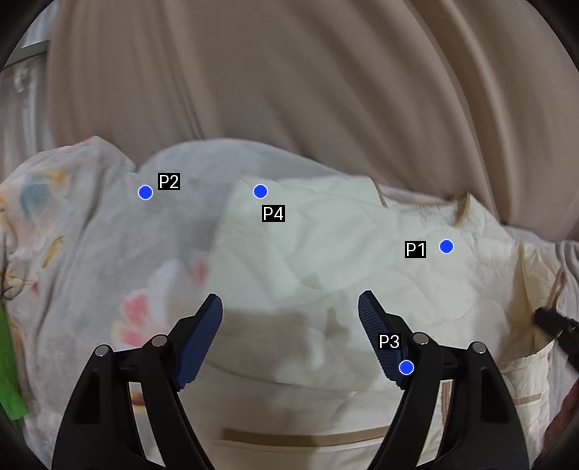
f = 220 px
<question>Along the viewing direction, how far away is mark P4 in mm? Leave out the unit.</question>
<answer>242</answer>
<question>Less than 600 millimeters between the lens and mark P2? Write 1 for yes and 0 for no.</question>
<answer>1</answer>
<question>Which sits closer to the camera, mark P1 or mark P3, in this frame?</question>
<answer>mark P3</answer>
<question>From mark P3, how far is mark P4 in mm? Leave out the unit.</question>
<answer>216</answer>
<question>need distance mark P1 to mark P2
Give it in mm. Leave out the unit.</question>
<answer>415</answer>
